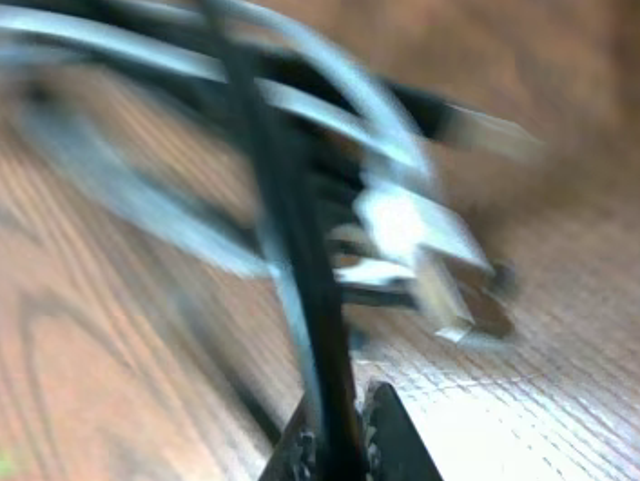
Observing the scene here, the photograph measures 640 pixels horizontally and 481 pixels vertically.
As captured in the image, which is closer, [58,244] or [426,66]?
[426,66]

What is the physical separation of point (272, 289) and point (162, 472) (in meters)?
0.10

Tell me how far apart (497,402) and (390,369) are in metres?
0.04

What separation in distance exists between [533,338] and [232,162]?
0.14m

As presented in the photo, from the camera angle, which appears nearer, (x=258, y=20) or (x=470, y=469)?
(x=470, y=469)

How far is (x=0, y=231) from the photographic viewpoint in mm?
347

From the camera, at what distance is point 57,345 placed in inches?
11.96

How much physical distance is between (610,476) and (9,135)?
0.35m

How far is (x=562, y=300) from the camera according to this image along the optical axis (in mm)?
165

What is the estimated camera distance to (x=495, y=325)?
6.89 inches

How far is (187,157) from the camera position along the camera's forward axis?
25.8 centimetres

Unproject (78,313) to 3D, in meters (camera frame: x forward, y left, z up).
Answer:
(0.296, 0.120, -0.036)

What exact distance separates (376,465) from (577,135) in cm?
13.2

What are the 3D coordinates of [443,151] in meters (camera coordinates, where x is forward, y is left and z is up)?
(0.190, -0.040, 0.029)

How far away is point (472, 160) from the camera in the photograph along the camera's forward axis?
0.603 feet

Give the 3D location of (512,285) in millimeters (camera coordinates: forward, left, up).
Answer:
(173, -57, -13)

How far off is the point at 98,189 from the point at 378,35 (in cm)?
16.3

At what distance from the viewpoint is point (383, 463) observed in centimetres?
6.8

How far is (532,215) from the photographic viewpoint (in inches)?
6.76

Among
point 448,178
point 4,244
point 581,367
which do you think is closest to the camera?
point 581,367

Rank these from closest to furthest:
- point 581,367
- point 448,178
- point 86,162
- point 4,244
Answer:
point 581,367, point 448,178, point 86,162, point 4,244

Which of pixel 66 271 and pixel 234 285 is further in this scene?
pixel 66 271

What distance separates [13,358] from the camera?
327mm
